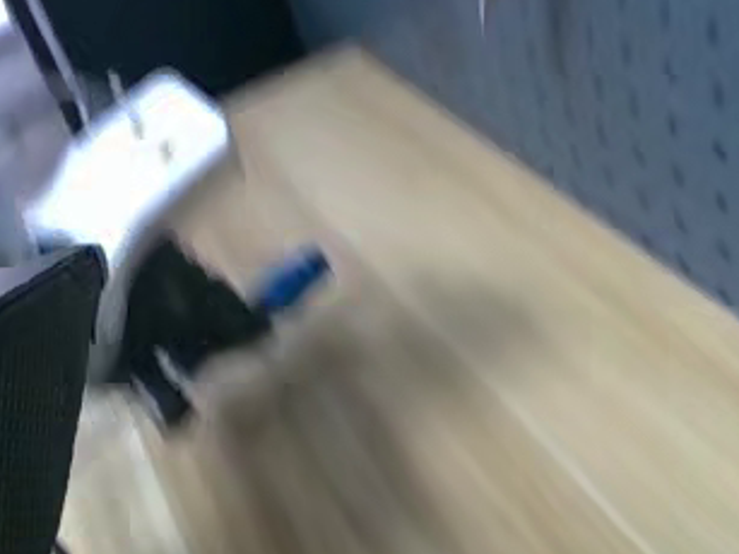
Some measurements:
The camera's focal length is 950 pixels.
Please tell me the depth of the point at (619, 396) as seen from the camera. (in cm)
Answer: Approximately 36.9 cm
Which one's nearer, the point at (338, 470) or the point at (68, 432)?
Answer: The point at (68, 432)
what depth is the point at (157, 150) at
(in cm)
Answer: Approximately 33.4 cm
quick q: the point at (564, 181) farther from cam than the point at (704, 441)? (Y/N)
Answer: Y
Any idea how far the point at (68, 432) is from the point at (111, 345) (cm)?
Answer: Approximately 26.8 cm
